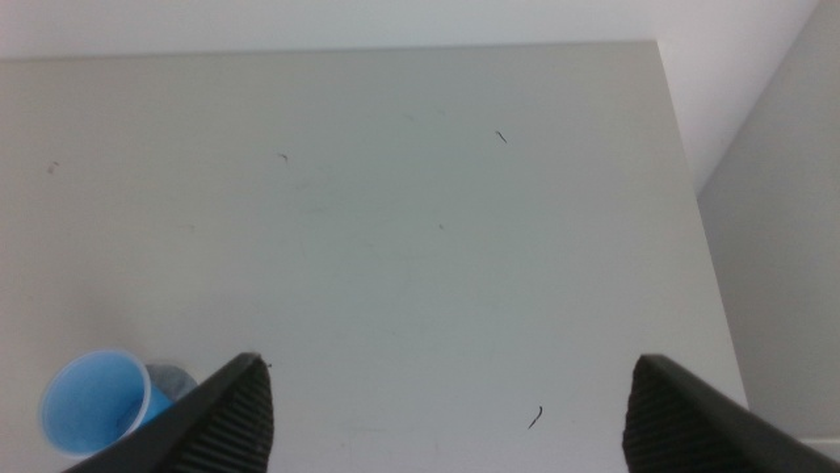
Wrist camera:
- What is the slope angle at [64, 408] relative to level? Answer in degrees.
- About 79°.
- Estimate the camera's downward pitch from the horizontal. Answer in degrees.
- About 60°.
